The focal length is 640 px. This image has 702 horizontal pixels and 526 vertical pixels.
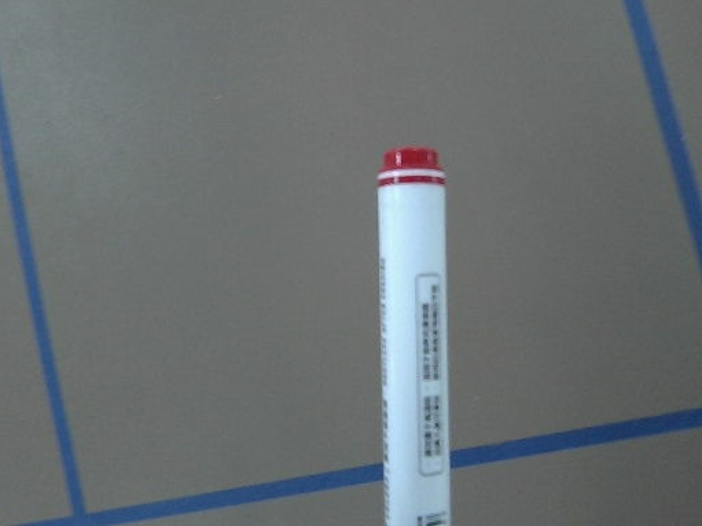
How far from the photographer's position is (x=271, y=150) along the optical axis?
0.398 metres

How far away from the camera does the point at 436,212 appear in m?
0.139

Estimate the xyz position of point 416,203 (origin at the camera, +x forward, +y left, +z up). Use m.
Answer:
(0.138, -0.014, 0.013)

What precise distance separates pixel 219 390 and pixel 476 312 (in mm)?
168

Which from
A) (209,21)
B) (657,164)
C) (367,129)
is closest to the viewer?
(657,164)

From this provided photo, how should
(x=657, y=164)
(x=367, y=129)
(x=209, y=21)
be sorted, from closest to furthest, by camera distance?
1. (x=657, y=164)
2. (x=367, y=129)
3. (x=209, y=21)

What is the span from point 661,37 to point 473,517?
28.9 cm

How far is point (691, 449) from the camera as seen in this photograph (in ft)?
1.100

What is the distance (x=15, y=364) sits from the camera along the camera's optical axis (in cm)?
44.2

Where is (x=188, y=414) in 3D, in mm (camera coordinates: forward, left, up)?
(410, 103, -96)

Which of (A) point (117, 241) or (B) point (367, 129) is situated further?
(A) point (117, 241)

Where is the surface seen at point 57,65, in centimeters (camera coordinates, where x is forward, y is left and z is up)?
(43.8, 19.8, 13.4)

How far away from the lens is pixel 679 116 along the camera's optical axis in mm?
342

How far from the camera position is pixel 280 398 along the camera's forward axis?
1.294ft

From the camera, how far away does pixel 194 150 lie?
1.348 ft

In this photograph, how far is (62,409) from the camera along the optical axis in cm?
43.0

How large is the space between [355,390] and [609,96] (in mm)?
223

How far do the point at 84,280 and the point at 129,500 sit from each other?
147 millimetres

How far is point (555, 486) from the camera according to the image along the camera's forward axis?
0.353 m

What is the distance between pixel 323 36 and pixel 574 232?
19.1cm

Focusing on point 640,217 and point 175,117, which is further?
point 175,117

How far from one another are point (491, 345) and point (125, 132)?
271 millimetres

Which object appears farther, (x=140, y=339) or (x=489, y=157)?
(x=140, y=339)
